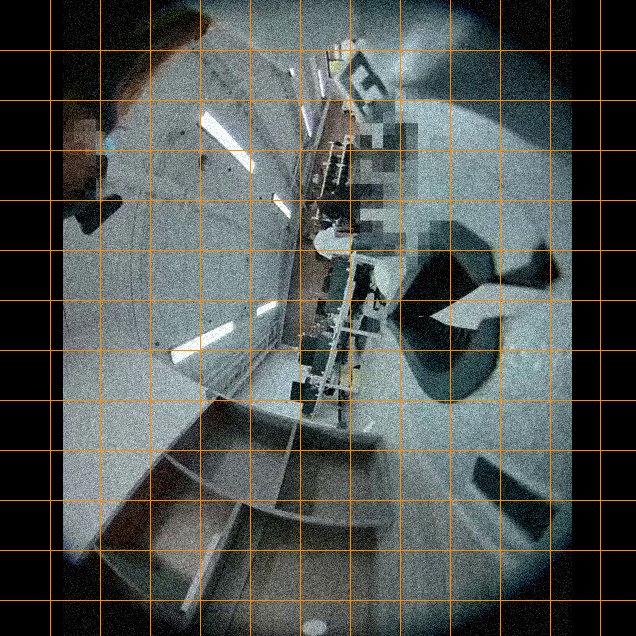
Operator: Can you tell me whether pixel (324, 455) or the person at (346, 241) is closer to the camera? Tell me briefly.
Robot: Looks like pixel (324, 455).
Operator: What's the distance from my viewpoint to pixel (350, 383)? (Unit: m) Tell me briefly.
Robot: That's 2.80 meters.
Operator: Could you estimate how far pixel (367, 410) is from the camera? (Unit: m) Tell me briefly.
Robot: The camera is 2.15 meters from pixel (367, 410).
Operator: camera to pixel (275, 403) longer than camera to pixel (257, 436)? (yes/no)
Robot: yes
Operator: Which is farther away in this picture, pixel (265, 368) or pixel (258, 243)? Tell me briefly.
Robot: Pixel (265, 368) lies farther out.
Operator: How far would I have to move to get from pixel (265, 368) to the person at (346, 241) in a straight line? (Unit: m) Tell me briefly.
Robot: 4.20 meters or so.
